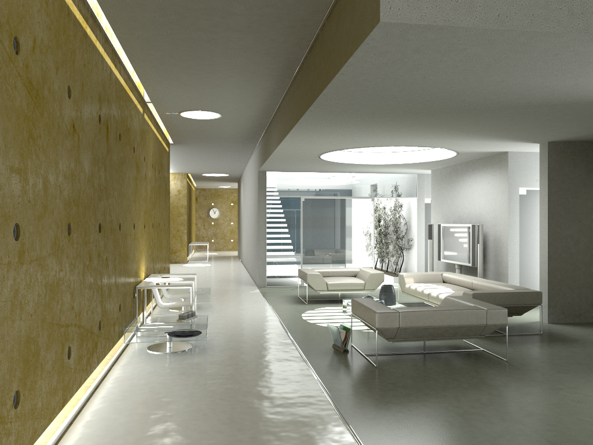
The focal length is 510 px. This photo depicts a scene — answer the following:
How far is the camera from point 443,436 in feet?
11.9

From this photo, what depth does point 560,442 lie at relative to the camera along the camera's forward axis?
3498mm

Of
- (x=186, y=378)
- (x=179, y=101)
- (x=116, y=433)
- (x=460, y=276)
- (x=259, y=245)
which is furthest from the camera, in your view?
(x=259, y=245)

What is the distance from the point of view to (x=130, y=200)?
6429 millimetres

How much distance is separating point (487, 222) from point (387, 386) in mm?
5508

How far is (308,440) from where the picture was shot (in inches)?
140

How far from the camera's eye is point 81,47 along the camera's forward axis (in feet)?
13.4

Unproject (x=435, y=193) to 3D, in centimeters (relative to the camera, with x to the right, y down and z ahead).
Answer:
(312, -66, 1155)

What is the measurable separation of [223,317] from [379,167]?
5.10m

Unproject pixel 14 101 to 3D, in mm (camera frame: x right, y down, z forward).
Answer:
(-1498, -640, 2724)

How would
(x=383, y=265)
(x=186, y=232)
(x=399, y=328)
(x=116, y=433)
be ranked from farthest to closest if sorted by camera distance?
(x=186, y=232) → (x=383, y=265) → (x=399, y=328) → (x=116, y=433)

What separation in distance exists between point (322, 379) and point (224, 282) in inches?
323

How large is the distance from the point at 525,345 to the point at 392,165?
5304 millimetres

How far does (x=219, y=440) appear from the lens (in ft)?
11.6

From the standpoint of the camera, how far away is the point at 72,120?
3.83 m

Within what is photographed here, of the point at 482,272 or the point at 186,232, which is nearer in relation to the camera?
the point at 482,272

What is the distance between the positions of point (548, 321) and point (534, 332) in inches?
32.1

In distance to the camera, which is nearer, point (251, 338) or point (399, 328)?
point (399, 328)

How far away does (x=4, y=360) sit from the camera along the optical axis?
2603 mm

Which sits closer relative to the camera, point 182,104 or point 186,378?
point 186,378

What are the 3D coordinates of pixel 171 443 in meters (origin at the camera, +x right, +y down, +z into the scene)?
(-0.85, 1.50, 3.49)

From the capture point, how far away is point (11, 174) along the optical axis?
8.83 feet

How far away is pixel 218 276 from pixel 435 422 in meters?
11.0
